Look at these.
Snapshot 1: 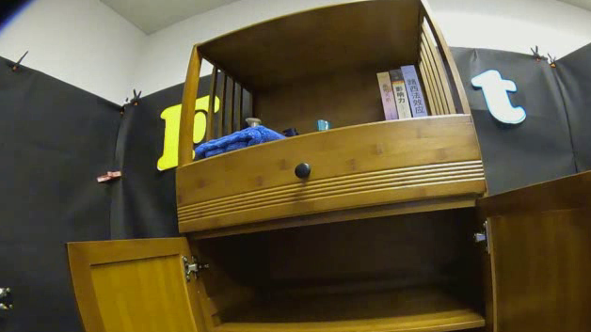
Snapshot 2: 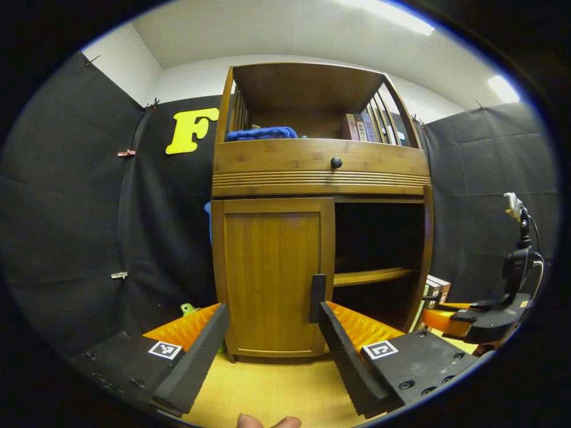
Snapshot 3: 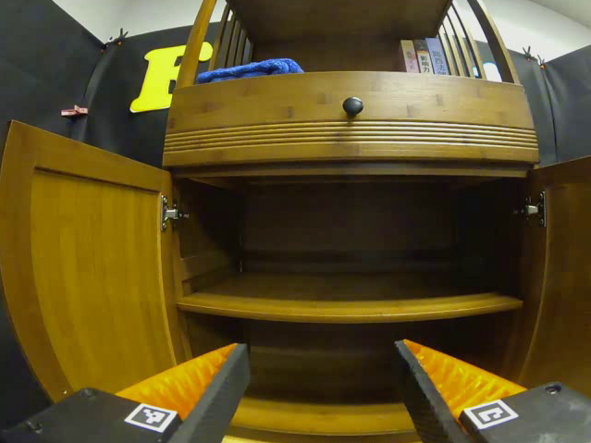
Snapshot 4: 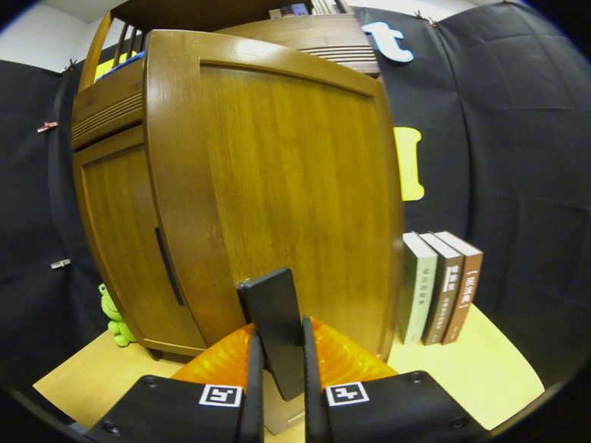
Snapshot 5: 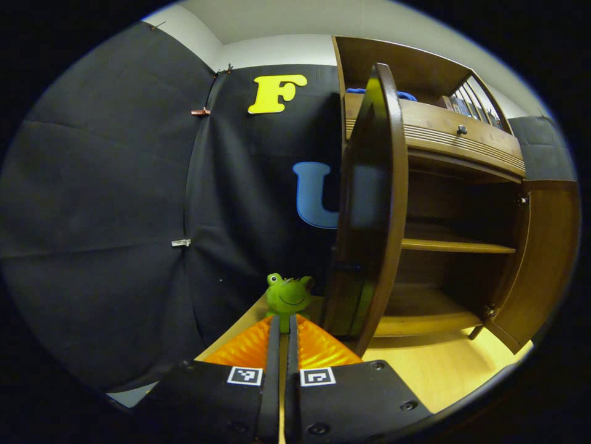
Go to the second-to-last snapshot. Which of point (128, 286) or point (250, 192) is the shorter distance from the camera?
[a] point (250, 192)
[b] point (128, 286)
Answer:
[a]
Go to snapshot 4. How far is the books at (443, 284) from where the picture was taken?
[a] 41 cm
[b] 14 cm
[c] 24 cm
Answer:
[a]
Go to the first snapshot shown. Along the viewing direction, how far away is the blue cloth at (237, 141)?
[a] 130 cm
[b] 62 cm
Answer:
[b]
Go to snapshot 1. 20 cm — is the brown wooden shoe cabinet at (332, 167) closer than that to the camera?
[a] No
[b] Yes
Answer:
[a]
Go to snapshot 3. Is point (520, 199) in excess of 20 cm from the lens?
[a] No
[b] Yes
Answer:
[b]
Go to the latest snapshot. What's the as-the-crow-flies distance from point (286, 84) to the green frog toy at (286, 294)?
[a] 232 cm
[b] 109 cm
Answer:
[b]
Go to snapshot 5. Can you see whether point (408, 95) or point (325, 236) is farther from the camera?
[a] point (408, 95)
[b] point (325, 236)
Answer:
[b]
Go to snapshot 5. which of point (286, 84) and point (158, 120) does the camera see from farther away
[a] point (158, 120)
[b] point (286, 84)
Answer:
[b]
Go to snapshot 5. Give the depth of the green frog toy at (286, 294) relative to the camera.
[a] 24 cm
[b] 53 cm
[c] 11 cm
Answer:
[b]
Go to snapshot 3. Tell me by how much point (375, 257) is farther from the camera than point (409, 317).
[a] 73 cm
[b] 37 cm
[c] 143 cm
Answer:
[b]
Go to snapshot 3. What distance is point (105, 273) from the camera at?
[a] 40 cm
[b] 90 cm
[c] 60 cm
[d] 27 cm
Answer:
[d]
